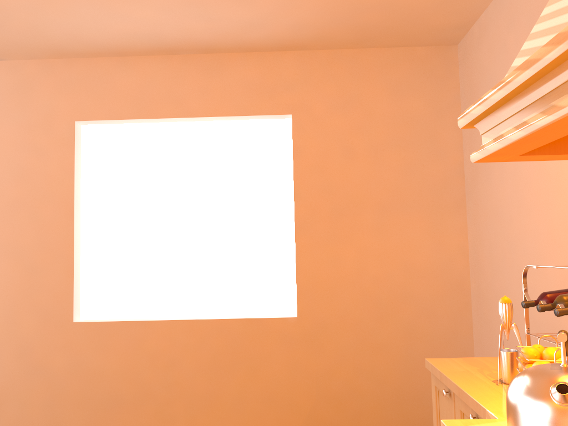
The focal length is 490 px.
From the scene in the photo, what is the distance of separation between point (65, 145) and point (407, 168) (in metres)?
2.33

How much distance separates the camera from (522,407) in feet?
3.36

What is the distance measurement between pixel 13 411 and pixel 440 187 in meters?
3.18

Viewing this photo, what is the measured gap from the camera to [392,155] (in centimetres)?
330

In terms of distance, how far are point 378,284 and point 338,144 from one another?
971 millimetres

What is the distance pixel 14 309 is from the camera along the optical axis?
10.8 ft

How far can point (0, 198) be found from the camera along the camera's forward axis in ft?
11.0

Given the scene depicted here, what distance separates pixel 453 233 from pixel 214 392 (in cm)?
188

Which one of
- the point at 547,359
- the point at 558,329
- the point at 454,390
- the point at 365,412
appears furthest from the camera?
the point at 365,412

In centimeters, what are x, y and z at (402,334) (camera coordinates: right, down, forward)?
(78, 79, 321)

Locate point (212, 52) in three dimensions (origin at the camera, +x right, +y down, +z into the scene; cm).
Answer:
(-49, -110, 337)

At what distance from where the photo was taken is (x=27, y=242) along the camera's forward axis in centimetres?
331

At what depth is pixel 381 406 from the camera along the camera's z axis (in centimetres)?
318

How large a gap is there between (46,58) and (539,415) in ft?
11.7

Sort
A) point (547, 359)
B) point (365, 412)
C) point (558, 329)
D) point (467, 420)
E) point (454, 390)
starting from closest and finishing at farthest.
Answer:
point (467, 420), point (547, 359), point (454, 390), point (558, 329), point (365, 412)

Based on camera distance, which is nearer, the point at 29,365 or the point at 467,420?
the point at 467,420

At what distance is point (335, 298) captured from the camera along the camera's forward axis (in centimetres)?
324

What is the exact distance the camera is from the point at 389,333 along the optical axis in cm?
321

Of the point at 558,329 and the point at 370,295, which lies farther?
the point at 370,295

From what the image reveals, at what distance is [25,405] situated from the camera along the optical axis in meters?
3.23

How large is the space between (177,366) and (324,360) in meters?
0.96

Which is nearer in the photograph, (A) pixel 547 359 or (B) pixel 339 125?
(A) pixel 547 359

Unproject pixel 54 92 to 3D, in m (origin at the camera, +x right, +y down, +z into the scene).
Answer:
(-1.58, -0.83, 3.39)
